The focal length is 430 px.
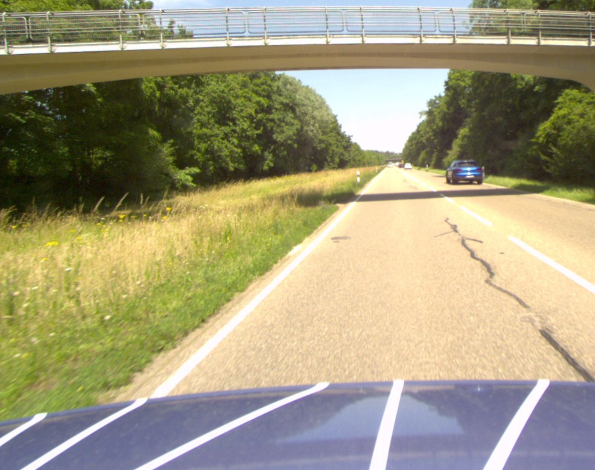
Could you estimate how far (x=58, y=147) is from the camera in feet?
72.3

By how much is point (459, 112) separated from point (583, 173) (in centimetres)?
4767

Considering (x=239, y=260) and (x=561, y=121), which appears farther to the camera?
(x=561, y=121)

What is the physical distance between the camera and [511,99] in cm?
3567

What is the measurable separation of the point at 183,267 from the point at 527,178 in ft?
84.2

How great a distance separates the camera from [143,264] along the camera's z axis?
23.2ft

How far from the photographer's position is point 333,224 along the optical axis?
12.0 metres

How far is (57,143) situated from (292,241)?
633 inches

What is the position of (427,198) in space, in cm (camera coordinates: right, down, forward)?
(581, -153, 1834)

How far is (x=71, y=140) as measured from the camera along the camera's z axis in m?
23.2

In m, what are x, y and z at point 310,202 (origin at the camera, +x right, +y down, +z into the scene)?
(0.72, -1.44, 19.04)

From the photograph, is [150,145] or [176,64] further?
[150,145]

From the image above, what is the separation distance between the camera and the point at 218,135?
134 ft

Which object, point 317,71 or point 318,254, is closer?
point 318,254

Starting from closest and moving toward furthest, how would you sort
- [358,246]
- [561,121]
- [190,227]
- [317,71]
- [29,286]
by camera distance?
[29,286] → [358,246] → [190,227] → [317,71] → [561,121]

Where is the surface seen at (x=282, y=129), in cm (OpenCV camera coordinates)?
(-146, -1214, 5006)

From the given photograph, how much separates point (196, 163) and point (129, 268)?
3374 centimetres

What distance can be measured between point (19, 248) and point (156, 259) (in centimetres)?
685

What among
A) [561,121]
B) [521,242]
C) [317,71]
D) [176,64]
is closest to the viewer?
[521,242]

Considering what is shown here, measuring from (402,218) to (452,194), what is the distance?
8.92 metres

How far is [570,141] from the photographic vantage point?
2095 centimetres

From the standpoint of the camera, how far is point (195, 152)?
35442mm

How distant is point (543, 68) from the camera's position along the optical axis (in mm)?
14482
